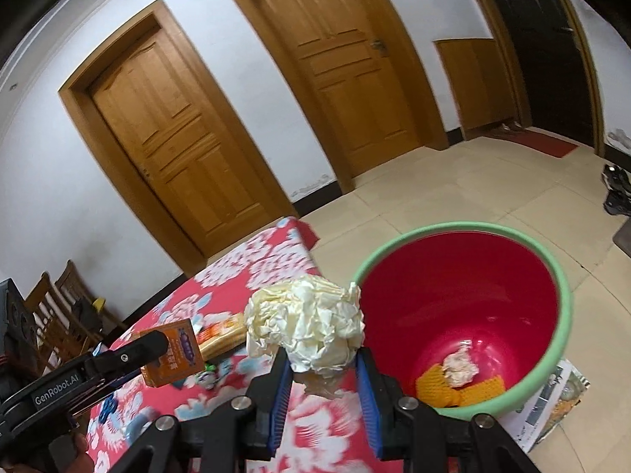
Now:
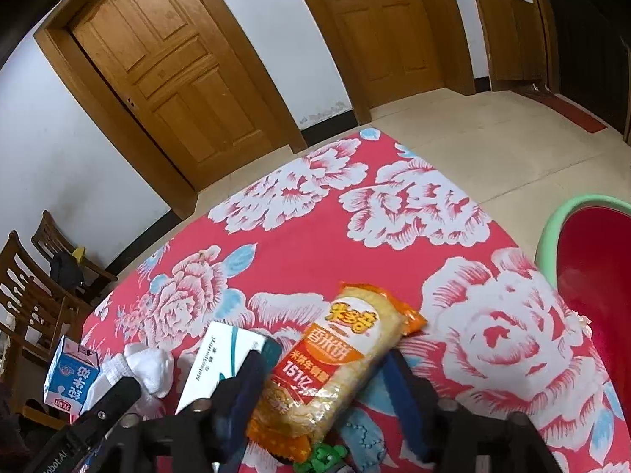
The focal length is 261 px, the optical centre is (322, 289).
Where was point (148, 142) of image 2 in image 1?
[162, 211]
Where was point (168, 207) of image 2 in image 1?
[180, 271]
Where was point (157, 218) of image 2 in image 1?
[170, 279]
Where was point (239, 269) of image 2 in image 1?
[202, 305]
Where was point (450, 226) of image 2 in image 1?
[288, 275]
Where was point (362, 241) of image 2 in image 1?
[250, 288]
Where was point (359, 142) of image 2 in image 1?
[274, 230]
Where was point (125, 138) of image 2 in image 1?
[142, 205]
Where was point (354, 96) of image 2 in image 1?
[337, 168]
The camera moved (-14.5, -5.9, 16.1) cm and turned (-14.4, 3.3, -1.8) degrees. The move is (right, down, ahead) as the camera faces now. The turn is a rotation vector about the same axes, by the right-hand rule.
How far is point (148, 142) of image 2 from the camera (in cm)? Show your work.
In image 1: (162, 211)
Lens distortion: too large to triangulate
Depth ≈ 125.1 cm
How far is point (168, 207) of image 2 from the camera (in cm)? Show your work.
In image 1: (180, 271)
Lens distortion: too large to triangulate
Depth ≈ 149.3 cm
